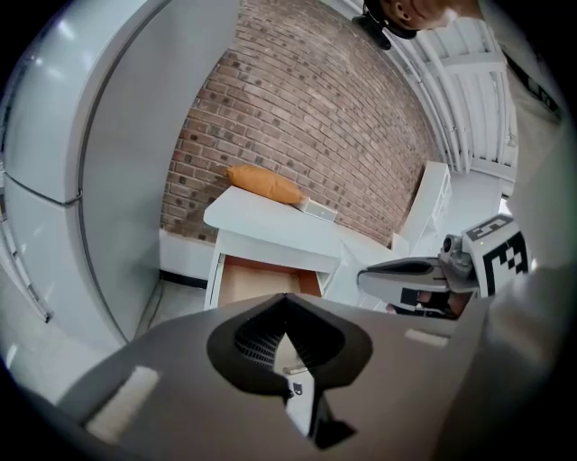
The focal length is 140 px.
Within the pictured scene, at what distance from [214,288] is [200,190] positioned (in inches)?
24.04

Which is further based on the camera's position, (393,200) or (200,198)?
(393,200)

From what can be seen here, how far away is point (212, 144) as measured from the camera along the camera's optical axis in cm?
58.5

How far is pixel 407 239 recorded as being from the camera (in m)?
1.275

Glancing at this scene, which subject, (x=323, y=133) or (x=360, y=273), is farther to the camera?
(x=323, y=133)

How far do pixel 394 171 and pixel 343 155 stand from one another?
0.695m

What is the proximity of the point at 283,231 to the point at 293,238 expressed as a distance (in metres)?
0.025

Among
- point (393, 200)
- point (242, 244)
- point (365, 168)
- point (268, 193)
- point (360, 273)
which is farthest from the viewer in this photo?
point (393, 200)

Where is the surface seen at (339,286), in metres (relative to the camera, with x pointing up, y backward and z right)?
(-0.073, -0.158, 0.067)

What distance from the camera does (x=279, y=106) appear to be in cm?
60.3

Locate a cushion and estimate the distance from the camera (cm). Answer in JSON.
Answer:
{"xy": [263, 185], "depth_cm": 59.9}

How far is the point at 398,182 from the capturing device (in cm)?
115.1

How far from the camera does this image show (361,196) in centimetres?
103.7

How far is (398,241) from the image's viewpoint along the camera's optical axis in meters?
1.057

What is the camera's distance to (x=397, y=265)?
0.147 metres

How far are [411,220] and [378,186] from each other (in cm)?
73.4

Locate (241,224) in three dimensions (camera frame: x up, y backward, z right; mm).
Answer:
(7, -205, -70)

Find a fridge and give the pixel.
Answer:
(90, 162)

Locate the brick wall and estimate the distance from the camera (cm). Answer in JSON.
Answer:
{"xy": [334, 116], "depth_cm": 71.1}

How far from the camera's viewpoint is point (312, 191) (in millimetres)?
875

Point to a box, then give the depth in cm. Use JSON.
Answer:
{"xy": [317, 209], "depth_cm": 73.5}
